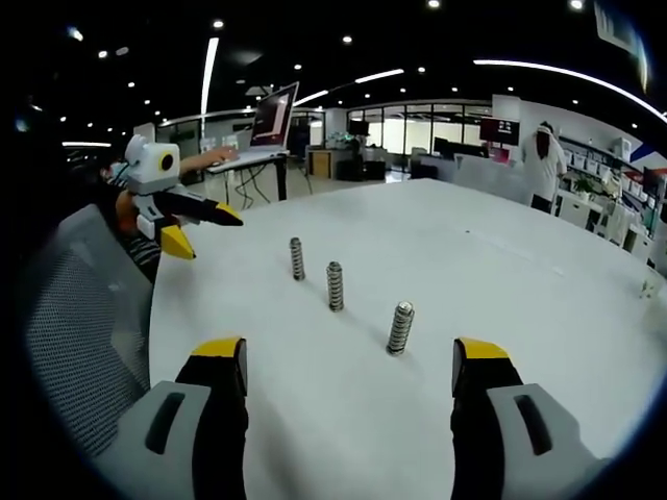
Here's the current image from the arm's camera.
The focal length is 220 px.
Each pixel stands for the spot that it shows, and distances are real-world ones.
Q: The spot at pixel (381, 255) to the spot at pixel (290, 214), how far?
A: ~30.3 cm
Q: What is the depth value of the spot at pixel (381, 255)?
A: ~35.2 cm
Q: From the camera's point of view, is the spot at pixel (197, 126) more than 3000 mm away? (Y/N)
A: Y
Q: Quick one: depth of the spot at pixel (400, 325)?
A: ~16.4 cm
